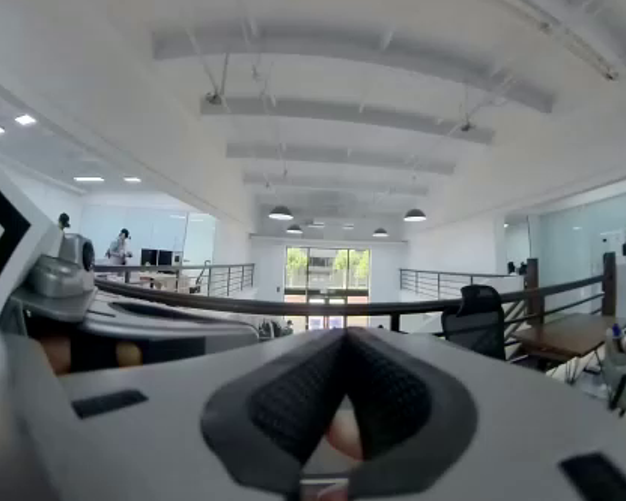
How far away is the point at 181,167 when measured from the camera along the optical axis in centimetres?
345.6

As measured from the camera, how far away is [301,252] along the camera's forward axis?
22.296 ft

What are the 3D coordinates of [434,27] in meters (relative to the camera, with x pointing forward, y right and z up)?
(1.438, 1.180, 2.275)

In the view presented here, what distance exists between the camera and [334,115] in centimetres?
326.2

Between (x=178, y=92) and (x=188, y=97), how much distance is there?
0.183 metres

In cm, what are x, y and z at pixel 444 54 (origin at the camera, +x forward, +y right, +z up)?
(175.2, 147.7, 225.5)

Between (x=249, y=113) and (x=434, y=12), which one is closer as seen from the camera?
(x=434, y=12)

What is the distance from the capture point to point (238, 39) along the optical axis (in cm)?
187.8

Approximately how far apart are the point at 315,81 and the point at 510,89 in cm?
281.3

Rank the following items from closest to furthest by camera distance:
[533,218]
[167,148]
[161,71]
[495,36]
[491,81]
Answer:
1. [495,36]
2. [491,81]
3. [161,71]
4. [167,148]
5. [533,218]

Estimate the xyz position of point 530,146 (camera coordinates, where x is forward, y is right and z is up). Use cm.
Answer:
(248.6, 361.3, 163.0)

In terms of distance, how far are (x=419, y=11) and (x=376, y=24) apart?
46.4cm

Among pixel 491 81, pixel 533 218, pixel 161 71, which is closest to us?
pixel 491 81

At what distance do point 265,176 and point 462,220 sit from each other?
4802 millimetres

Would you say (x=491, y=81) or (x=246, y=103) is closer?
(x=491, y=81)

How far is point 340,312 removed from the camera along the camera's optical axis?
1.344 m

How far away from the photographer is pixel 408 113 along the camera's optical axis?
3.115m

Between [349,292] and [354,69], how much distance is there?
566.4 cm

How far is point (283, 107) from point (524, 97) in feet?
12.279

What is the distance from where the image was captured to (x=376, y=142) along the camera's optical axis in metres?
4.091

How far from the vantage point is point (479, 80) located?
1889mm

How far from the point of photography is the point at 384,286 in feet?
21.492

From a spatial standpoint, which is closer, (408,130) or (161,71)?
(161,71)
